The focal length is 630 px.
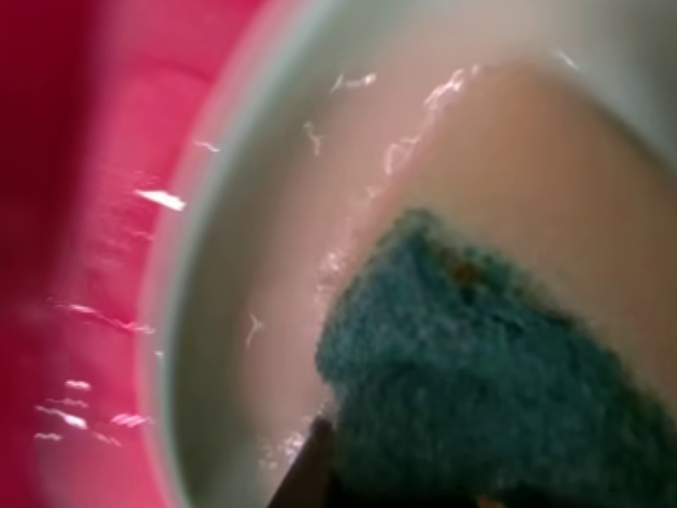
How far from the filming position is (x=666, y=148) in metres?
0.08

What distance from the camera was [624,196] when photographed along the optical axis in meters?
0.08

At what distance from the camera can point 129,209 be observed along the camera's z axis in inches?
3.48

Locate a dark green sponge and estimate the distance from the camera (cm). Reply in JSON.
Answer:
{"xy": [509, 397], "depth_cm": 7.8}

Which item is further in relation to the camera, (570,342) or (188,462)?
(188,462)

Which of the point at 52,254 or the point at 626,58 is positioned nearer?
the point at 626,58

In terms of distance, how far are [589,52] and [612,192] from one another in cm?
1.8

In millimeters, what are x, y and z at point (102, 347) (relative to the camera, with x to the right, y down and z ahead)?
(-37, 15, 100)

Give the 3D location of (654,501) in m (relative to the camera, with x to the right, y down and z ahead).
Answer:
(0.041, 0.032, 0.080)

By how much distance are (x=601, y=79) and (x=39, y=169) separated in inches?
2.93

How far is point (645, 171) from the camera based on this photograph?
0.251 ft

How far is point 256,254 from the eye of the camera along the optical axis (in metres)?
0.09

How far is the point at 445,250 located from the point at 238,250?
30 millimetres

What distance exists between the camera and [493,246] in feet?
0.26

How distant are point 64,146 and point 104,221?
0.01 meters

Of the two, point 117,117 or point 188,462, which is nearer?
point 117,117

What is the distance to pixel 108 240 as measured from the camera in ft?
0.30

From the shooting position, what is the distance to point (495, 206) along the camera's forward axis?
78 millimetres
